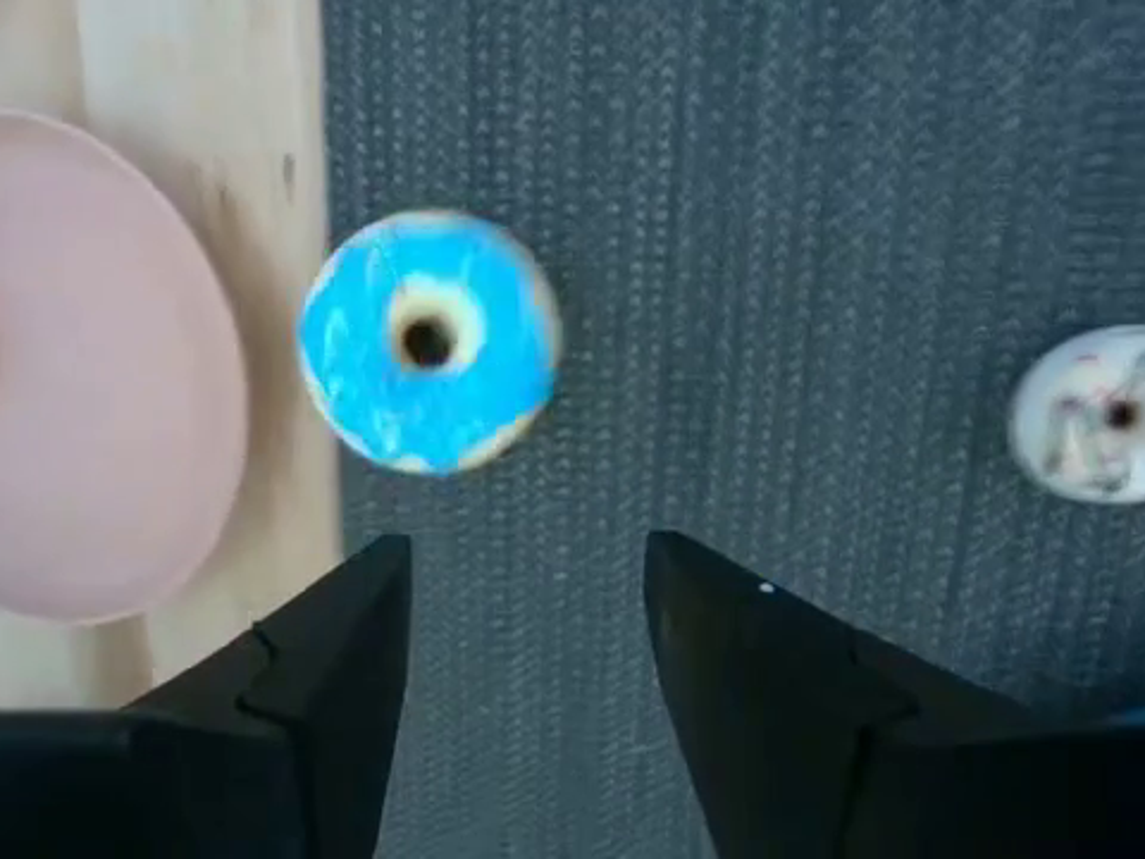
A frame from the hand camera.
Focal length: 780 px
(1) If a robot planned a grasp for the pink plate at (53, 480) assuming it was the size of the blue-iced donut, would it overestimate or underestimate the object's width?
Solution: underestimate
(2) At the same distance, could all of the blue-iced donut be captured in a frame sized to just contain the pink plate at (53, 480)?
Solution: yes
